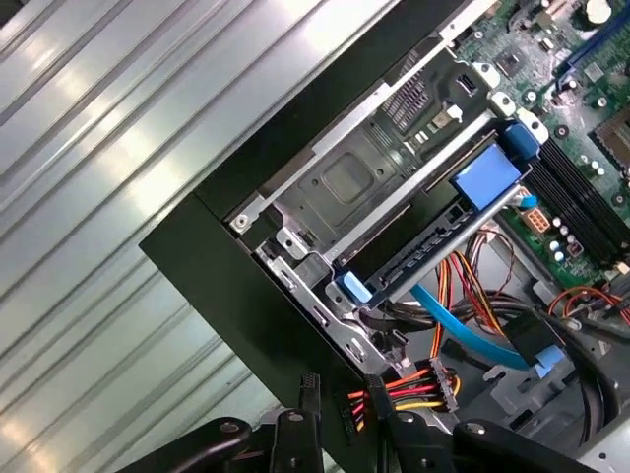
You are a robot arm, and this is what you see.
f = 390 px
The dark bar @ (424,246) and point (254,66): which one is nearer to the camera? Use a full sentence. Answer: Checking the dark bar @ (424,246) against point (254,66), the one with less depth is the dark bar @ (424,246).
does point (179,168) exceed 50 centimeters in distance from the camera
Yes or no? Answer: No
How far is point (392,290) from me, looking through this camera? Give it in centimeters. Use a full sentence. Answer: The camera is separated from point (392,290) by 20.1 centimeters.
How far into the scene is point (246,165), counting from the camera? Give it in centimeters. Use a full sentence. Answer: From where the picture was taken, point (246,165) is about 17.2 centimeters away.
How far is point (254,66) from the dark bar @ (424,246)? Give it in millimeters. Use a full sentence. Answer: The distance separating point (254,66) and the dark bar @ (424,246) is roughly 241 millimeters.
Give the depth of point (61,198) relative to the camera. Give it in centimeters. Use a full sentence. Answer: The distance from the camera to point (61,198) is 35.3 centimeters.
